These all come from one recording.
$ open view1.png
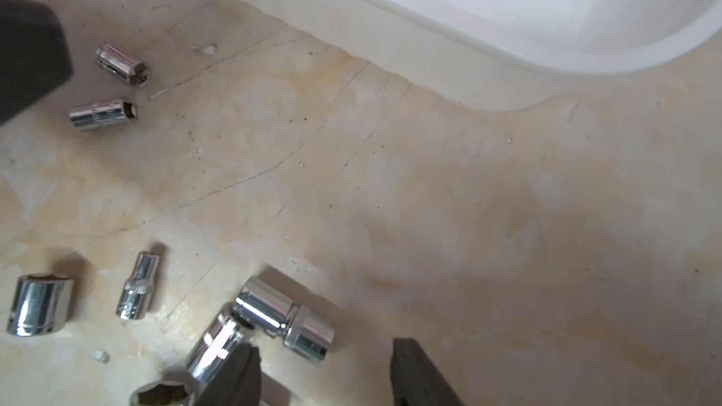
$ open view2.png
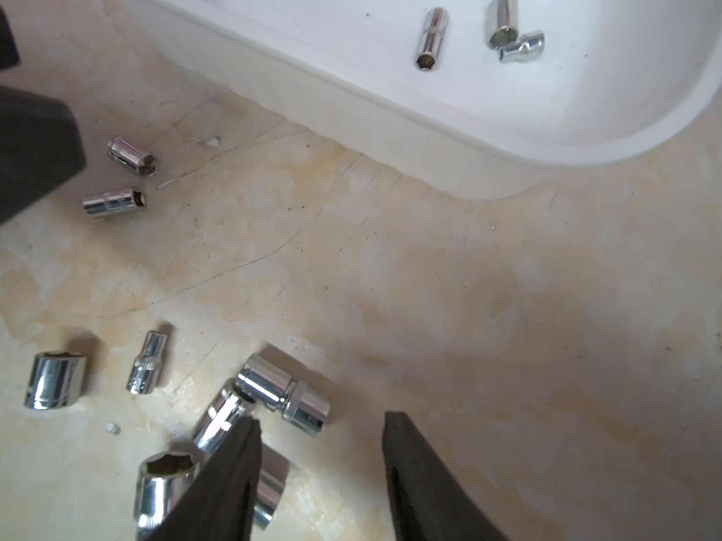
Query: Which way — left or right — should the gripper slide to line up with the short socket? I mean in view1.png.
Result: left
